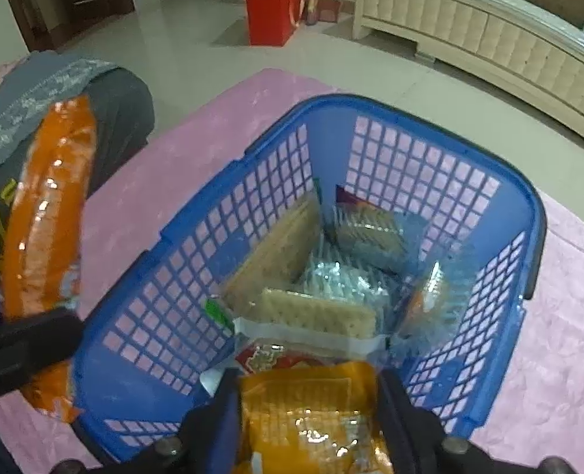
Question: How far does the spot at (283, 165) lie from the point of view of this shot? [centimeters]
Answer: 23.8cm

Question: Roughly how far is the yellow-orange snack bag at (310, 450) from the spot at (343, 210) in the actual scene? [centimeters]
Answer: 20.3cm

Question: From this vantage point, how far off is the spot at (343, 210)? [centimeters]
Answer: 27.5cm

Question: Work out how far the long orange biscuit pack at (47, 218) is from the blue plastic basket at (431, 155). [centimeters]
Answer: 22.4cm

